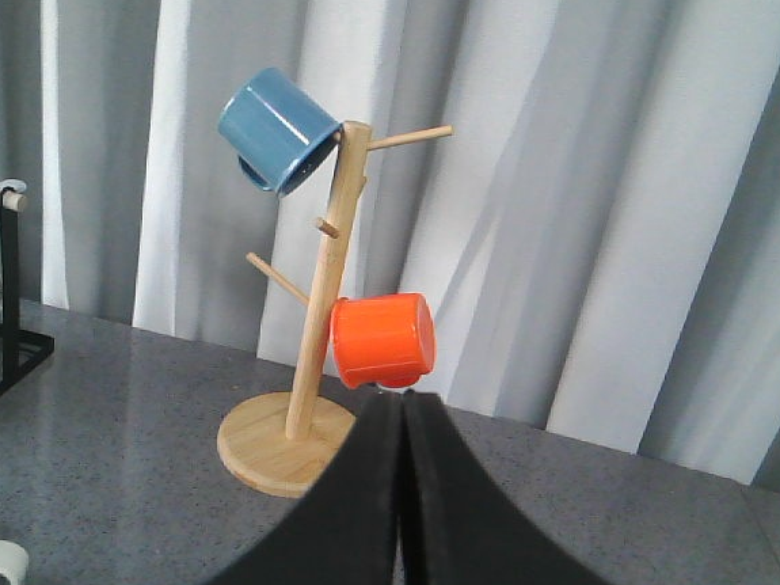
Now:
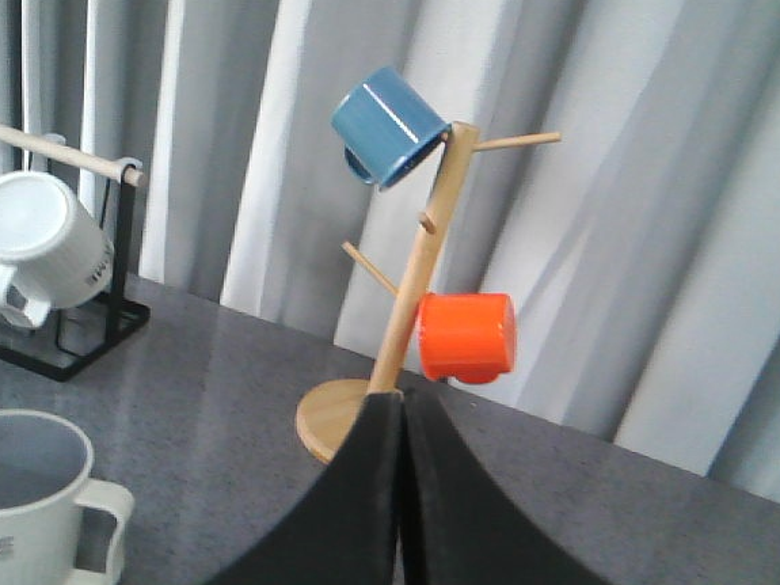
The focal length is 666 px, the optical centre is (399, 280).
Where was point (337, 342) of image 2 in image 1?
[260, 355]
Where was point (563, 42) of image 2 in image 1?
[458, 32]
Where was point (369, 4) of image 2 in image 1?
[257, 3]
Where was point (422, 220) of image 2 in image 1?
[320, 225]
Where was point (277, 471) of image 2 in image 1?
[195, 500]
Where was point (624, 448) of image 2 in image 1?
[557, 434]
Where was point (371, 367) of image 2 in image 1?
[291, 379]
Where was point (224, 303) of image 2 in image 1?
[136, 324]
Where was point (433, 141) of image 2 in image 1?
[327, 142]
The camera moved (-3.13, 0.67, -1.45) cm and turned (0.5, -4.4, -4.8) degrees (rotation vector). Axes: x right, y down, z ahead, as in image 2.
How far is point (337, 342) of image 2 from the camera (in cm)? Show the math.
In image 1: (260, 355)
Lens distortion: small
Corrected for the turn = (260, 355) rotated by (-0.5, 4.4, 4.8) degrees = (307, 350)
Parallax in x = 307 - 337 = -30 px
Pixels from centre = 307 - 399 = -92 px
Depth = (focal length * move right - pixels from centre * move ahead) / parallax = (666 * (-3.13) - (-92) * (-1.45)) / (-30) = (-2084.58 - 133.4) / (-30) = -2217.98 / (-30) = 73.9 cm
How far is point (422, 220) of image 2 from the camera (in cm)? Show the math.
In image 1: (320, 225)
Lens distortion: small
Corrected for the turn = (320, 225) rotated by (-0.5, 4.4, 4.8) degrees = (376, 227)
Parallax in x = 376 - 422 = -46 px
Pixels from centre = 376 - 399 = -23 px
Depth = (focal length * move right - pixels from centre * move ahead) / parallax = (666 * (-3.13) - (-23) * (-1.45)) / (-46) = (-2084.58 - 33.35) / (-46) = -2117.93 / (-46) = 46.0 cm
